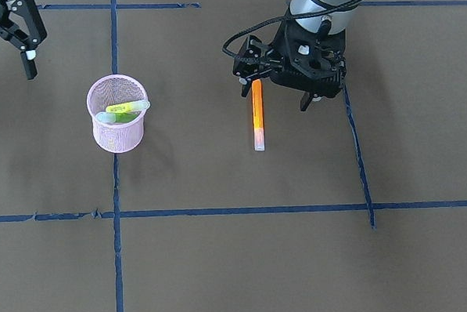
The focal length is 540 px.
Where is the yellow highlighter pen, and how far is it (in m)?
(125, 107), 0.834 m
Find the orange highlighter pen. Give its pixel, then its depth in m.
(256, 85), 0.930 m
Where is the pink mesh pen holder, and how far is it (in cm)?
(107, 91), 85.9 cm
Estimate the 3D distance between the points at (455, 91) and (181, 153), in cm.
50.7
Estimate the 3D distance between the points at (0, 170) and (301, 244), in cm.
48.4
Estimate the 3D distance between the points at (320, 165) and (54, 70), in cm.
47.6
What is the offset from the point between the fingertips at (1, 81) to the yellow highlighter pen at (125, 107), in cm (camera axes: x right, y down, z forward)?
15.9, 2.6, 11.6
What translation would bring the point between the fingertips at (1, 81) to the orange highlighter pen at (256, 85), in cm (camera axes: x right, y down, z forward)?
38.0, -2.0, 21.2
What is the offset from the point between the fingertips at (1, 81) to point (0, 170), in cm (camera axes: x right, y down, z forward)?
-4.0, 12.4, 13.7
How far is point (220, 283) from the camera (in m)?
0.799
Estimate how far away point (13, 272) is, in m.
0.790
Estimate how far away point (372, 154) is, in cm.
89.3
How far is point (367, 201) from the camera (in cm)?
86.0
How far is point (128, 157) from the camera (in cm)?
87.4
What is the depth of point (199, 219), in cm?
83.6
